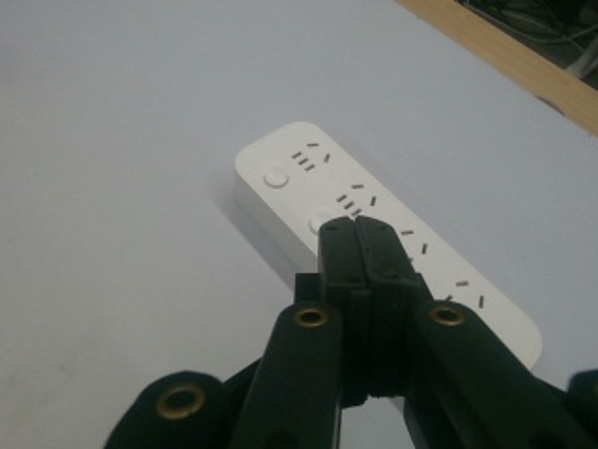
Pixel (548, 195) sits 31.0 cm from the camera.
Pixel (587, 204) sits 30.9 cm from the camera.
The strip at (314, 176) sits 25.0 cm from the camera.
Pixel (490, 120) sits 34.7 cm from the camera.
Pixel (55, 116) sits 29.2 cm from the camera.
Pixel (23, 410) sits 19.5 cm from the camera.
